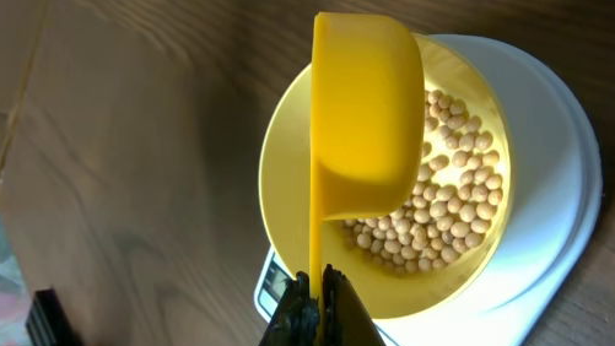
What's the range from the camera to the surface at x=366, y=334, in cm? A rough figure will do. About 7 cm
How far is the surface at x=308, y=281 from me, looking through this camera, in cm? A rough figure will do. About 9 cm
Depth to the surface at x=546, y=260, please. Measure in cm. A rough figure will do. About 16 cm
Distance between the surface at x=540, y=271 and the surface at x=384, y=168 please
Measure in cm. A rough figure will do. About 11 cm
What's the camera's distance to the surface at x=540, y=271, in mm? About 164 mm
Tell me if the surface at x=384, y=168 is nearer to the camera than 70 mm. Nope
